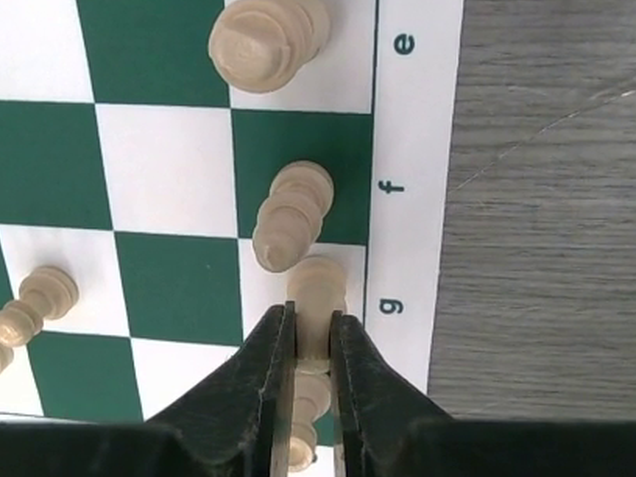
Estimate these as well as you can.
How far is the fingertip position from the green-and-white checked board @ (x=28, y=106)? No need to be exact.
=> 4 in
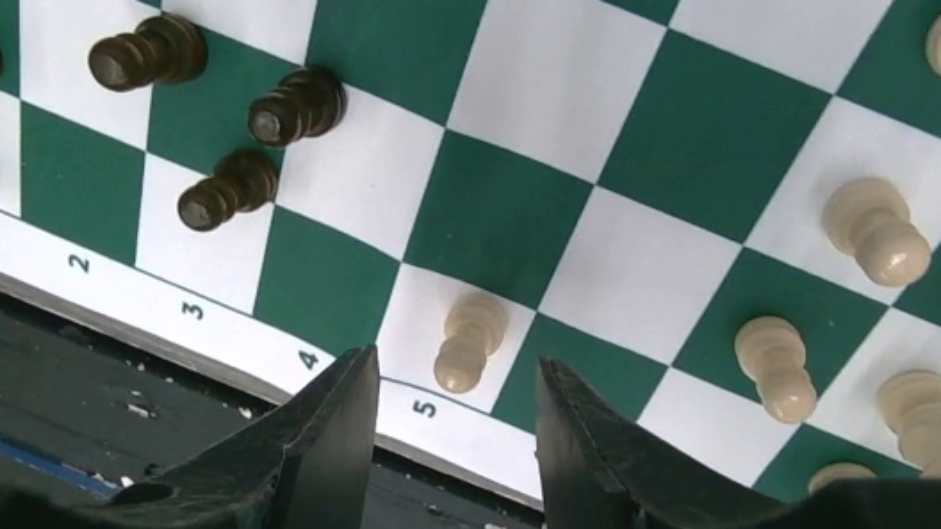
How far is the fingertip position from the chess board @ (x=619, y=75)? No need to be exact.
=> 3 in
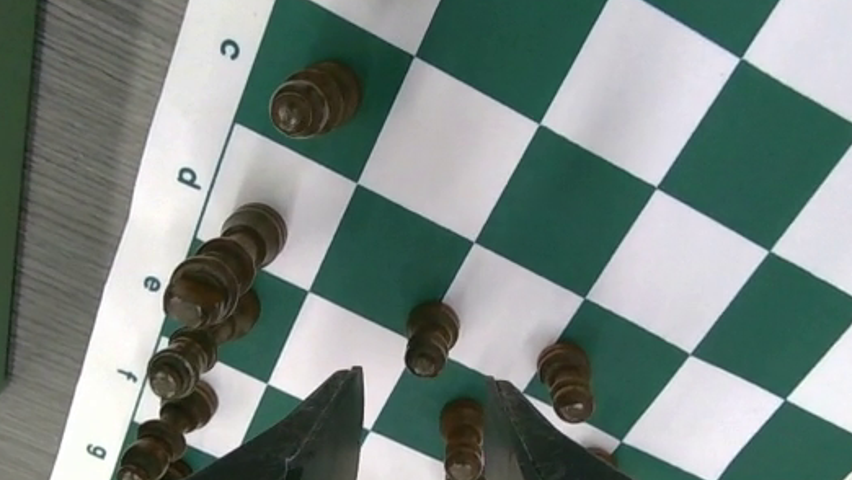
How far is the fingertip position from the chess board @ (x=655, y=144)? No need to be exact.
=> 4 in
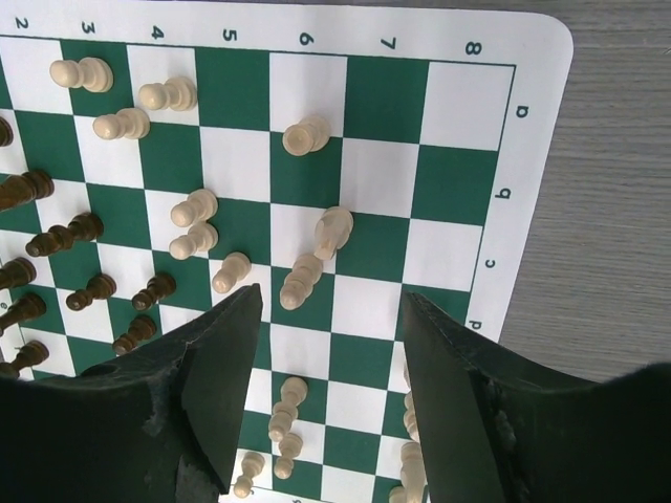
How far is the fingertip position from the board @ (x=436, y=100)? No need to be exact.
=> 4 in
